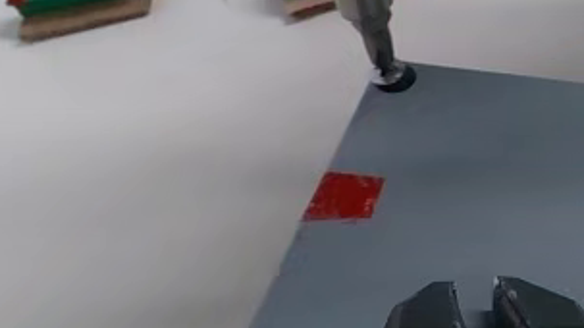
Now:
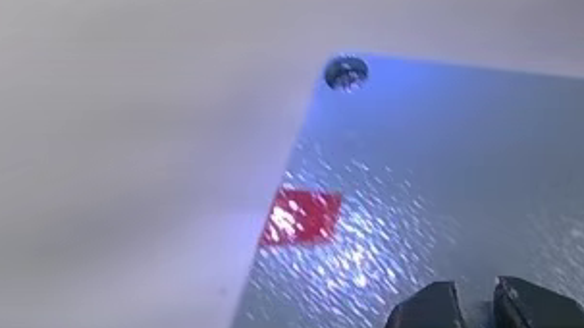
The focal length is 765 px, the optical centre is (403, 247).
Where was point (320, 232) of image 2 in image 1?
[362, 210]
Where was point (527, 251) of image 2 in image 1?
[549, 227]
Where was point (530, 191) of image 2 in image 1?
[556, 178]
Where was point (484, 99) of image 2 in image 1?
[518, 103]
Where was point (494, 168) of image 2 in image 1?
[523, 159]
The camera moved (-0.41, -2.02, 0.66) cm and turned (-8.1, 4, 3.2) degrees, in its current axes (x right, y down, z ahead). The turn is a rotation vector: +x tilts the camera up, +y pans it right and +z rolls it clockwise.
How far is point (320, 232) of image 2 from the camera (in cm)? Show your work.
Same point in image 1: (362, 210)
Lens distortion: small
Without the rotation = (362, 210) rotated by (8.1, -4, -3.2) degrees = (302, 103)
Parallax in y = 103 - 232 = -129 px
Pixels from centre = 103 - 247 = -144 px
Depth = (focal length * move down - pixels from centre * move ahead) / parallax = (765 * (-2.02) - (-144) * 0.66) / (-129) = (-1545.3 - (-95.04)) / (-129) = -1450.26 / (-129) = 11.2 cm
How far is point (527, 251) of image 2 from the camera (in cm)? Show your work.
Same point in image 1: (549, 227)
Lens distortion: small
Without the rotation = (549, 227) rotated by (8.1, -4, -3.2) degrees = (492, 112)
Parallax in y = 112 - 251 = -139 px
Pixels from centre = 112 - 247 = -135 px
Depth = (focal length * move down - pixels from centre * move ahead) / parallax = (765 * (-2.02) - (-135) * 0.66) / (-139) = (-1545.3 - (-89.1)) / (-139) = -1456.2 / (-139) = 10.5 cm
